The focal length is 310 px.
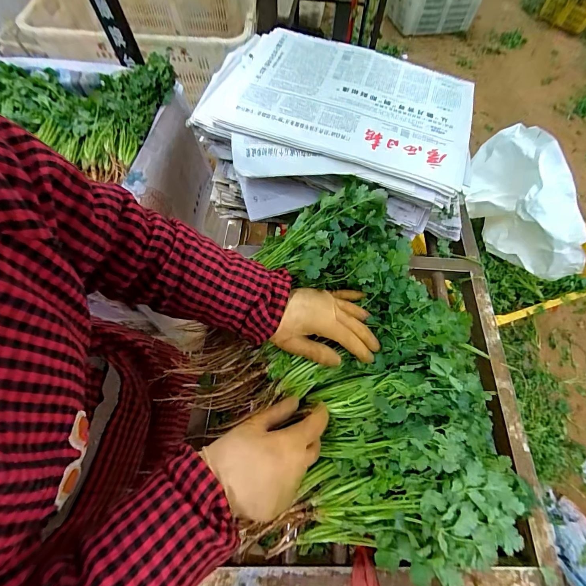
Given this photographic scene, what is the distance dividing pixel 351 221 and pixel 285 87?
0.265 meters

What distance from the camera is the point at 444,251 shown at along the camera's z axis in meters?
0.533

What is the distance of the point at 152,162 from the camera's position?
59.3cm

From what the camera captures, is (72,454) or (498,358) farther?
(498,358)

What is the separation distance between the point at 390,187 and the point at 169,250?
0.315m

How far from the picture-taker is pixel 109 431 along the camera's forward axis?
0.425m

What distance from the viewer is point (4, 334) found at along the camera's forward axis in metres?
0.215

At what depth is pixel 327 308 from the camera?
38.2 cm

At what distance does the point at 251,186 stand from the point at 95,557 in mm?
454

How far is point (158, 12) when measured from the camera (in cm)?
109.4

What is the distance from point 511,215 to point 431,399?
970 millimetres

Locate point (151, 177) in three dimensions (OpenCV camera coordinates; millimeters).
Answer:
(-261, -219, 593)

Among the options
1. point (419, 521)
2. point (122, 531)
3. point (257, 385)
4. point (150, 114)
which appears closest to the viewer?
point (122, 531)

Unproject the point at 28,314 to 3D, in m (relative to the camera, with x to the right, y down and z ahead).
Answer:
(-0.177, 0.013, 0.228)

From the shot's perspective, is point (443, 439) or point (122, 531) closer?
point (122, 531)

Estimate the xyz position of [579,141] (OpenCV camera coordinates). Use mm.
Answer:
(1840, -970, 1767)

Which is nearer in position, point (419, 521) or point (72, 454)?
point (72, 454)

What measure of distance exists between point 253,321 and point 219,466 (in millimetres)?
149

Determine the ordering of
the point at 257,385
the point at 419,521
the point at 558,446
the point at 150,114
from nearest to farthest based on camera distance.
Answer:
the point at 419,521
the point at 257,385
the point at 150,114
the point at 558,446

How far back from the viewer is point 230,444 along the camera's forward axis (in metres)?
0.317

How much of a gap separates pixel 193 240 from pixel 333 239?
0.175 meters

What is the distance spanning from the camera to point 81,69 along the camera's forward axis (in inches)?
27.65

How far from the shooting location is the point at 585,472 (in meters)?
1.094
